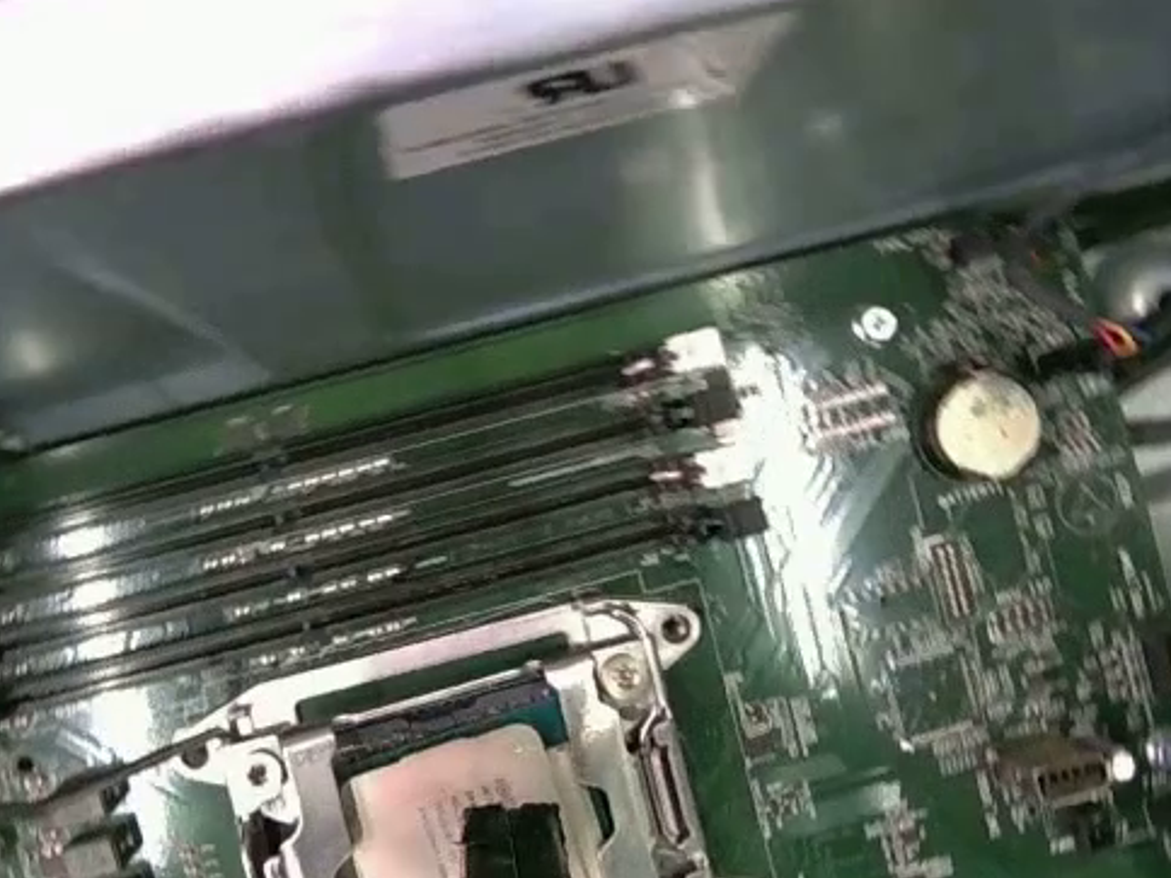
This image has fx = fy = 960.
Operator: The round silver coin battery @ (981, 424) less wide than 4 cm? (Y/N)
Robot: Y.
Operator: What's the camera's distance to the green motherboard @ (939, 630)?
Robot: 18.6 cm.
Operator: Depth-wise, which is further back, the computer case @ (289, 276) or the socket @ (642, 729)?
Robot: My answer is the socket.
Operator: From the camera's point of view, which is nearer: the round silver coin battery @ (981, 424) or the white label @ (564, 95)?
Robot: Pretty sure it's the white label.
